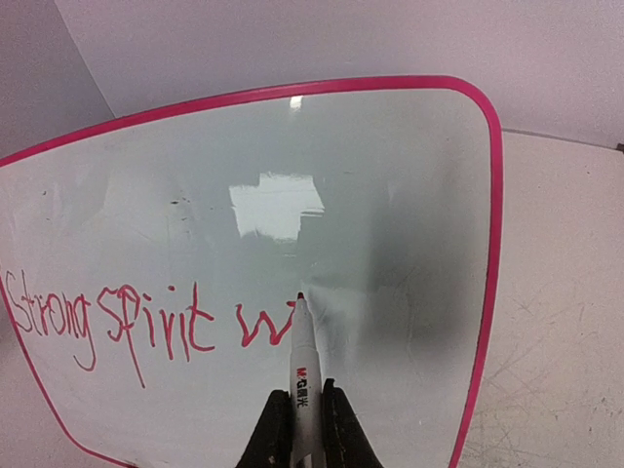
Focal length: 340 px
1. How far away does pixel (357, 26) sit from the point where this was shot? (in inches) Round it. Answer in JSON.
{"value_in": 17}
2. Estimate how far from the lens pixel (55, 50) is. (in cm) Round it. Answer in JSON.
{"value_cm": 54}
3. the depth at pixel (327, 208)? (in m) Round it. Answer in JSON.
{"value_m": 0.15}
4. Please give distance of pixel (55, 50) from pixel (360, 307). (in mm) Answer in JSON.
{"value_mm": 847}
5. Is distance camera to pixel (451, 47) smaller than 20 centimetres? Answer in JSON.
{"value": false}
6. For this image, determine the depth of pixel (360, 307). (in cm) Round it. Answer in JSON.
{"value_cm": 16}
